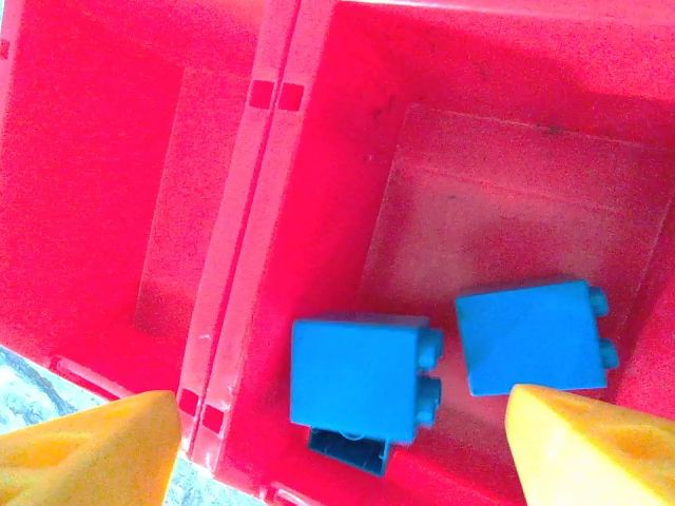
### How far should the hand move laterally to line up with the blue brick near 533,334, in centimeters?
Estimate: 5.8 cm right.

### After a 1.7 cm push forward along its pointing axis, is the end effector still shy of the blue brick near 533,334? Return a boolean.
true

